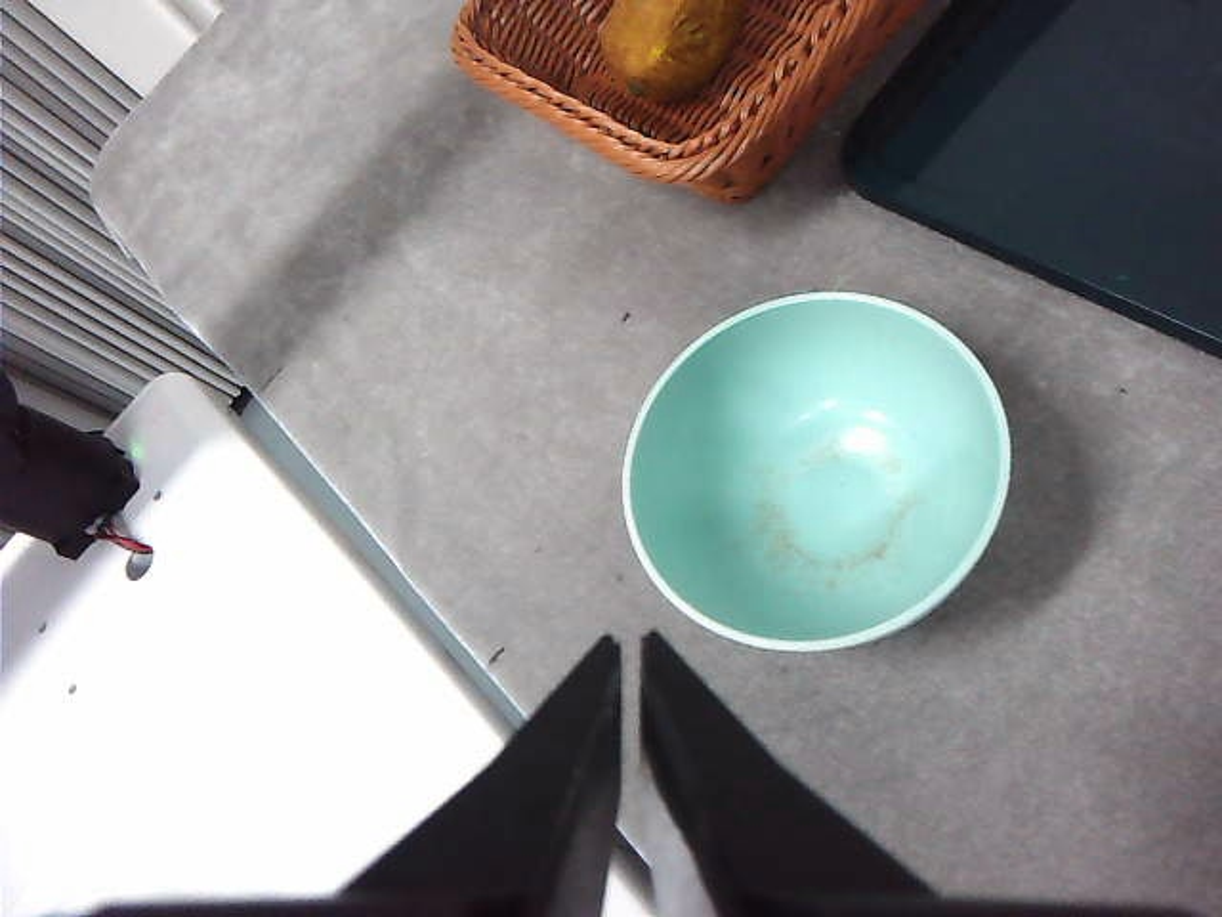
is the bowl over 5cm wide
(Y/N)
Y
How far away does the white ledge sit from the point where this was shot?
about 38.9cm
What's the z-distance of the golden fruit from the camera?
about 38.0cm
